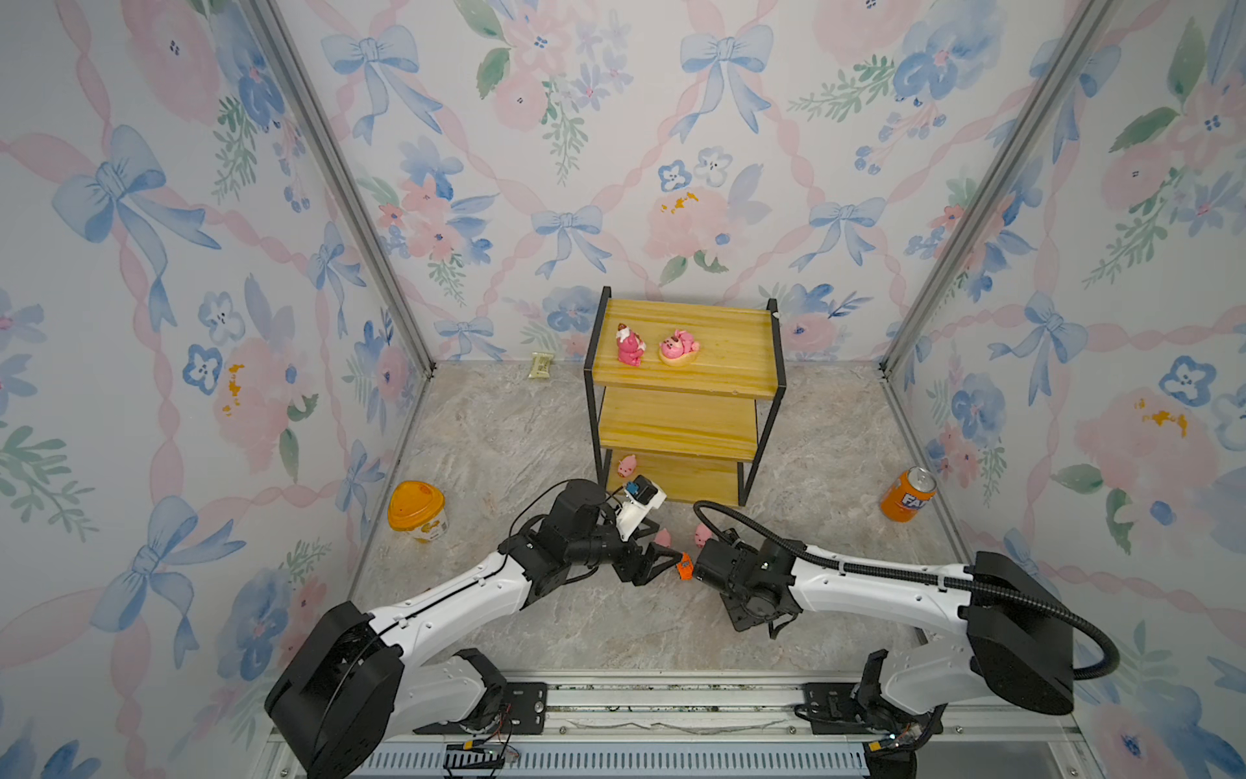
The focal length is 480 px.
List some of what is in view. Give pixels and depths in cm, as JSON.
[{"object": "pink pig on donut toy", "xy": [677, 350], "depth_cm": 72.9}, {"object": "pink figure toy", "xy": [631, 348], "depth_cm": 71.7}, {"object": "orange lidded plastic jar", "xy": [416, 507], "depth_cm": 85.3}, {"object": "pink pig toy on shelf", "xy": [625, 465], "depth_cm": 100.0}]
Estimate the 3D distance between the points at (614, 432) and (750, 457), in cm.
24.4
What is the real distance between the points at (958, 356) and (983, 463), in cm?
23.1
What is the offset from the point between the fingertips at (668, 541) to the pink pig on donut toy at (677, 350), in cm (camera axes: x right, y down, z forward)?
0.8, -30.2, -5.5
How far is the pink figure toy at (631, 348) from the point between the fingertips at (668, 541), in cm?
31.7
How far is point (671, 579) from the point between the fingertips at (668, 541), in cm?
14.5
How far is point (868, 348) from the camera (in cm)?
122.8
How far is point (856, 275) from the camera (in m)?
1.056
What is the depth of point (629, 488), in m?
0.696
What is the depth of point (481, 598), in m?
0.539
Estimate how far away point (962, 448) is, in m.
1.002
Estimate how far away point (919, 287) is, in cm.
108.2
